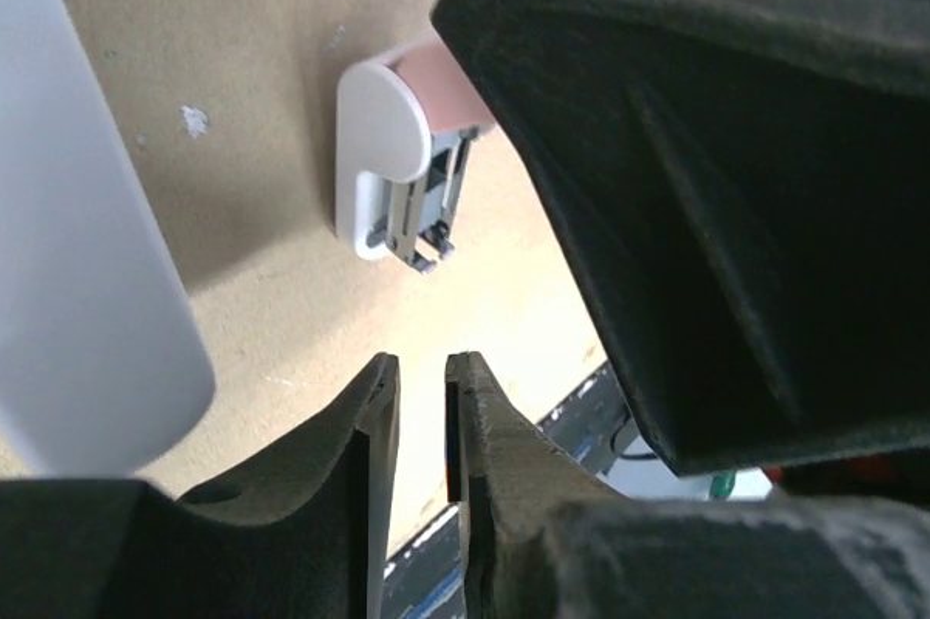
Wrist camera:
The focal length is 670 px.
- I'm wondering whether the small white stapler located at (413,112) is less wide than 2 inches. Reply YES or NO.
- YES
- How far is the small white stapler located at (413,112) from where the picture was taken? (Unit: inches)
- 5.1 inches
